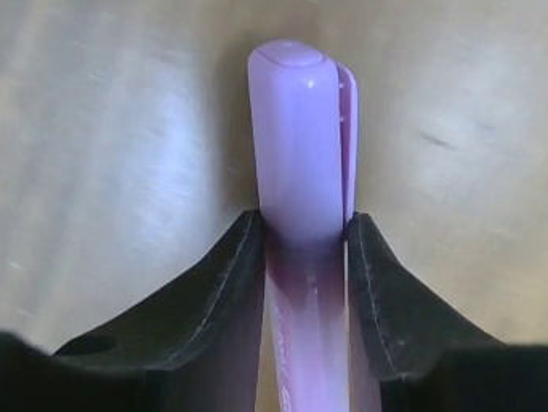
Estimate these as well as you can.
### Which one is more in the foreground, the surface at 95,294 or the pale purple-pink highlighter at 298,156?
The pale purple-pink highlighter at 298,156

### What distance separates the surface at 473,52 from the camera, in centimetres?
13.5 centimetres

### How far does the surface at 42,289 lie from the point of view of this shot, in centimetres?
16.8 centimetres

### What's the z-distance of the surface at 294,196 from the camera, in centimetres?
13.0 centimetres

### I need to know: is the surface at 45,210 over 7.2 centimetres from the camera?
Yes

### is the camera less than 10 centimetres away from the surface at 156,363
Yes

